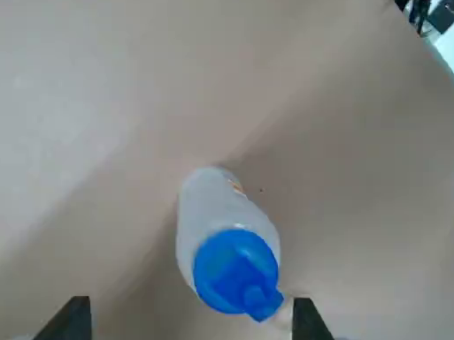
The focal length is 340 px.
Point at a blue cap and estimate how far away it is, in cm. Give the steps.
Position in the image: (234, 265)
Opposite edges: (228, 230), (242, 312)
Apparent span = sqrt((242 - 228)^2 + (312 - 230)^2) = 83 px
True span: about 5.8 cm
Depth = focal length * true span / apparent span = 340 * 5.8 / 83 = 23.8 cm
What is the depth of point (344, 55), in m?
0.458
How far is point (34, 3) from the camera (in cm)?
41.2
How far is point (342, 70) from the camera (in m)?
0.462
